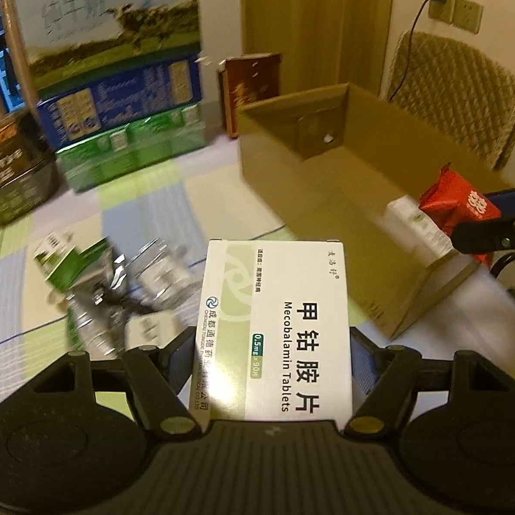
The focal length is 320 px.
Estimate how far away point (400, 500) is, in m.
0.039
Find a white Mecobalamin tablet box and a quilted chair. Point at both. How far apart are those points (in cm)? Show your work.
White Mecobalamin tablet box: pixel (279, 325), depth: about 14.1 cm
Quilted chair: pixel (460, 95), depth: about 65.7 cm
Gap across the image: about 65.2 cm
Depth gap = 65.7 - 14.1 = 51.6 cm
Distance = sqrt(gap across the image^2 + depth gap^2) = sqrt(65.2^2 + 51.6^2) = 83.1 cm
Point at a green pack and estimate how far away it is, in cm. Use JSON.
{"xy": [65, 270], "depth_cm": 33.0}
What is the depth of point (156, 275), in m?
0.387
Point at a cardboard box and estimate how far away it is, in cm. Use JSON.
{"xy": [322, 182], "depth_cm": 30.7}
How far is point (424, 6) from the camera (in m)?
0.639
